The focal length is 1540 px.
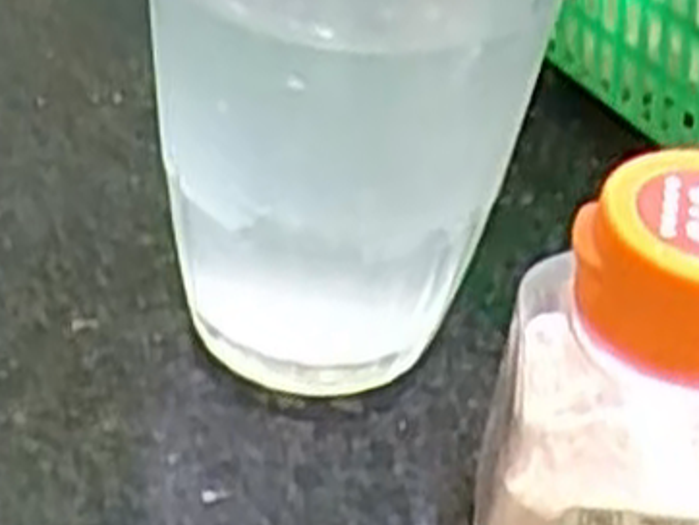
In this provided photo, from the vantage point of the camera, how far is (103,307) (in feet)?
0.91

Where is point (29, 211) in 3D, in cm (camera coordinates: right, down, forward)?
(-6.2, -1.0, 29.6)

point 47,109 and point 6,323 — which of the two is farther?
point 47,109

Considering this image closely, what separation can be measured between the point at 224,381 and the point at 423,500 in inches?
1.66

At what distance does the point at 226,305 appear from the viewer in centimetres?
26.1

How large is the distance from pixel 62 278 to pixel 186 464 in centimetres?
5.1

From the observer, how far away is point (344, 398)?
0.27 metres

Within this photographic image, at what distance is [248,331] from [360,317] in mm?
21

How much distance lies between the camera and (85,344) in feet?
0.89

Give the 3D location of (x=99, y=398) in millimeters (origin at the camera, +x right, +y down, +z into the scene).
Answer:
(-42, 23, 259)

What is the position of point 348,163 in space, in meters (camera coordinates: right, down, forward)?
(0.000, -0.015, 0.227)

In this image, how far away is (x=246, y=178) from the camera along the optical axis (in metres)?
0.23

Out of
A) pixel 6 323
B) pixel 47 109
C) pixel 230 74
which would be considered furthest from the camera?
pixel 47 109

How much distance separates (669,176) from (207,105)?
69 millimetres

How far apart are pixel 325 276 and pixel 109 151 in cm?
8.2

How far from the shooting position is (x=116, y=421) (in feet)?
0.84

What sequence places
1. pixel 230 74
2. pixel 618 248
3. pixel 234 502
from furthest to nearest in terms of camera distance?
pixel 234 502, pixel 230 74, pixel 618 248

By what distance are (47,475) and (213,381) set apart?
36mm

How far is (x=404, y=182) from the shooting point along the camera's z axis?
0.754 feet

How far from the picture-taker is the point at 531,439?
0.704 ft

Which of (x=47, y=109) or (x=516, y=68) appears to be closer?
(x=516, y=68)

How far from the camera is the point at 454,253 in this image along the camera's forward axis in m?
0.25
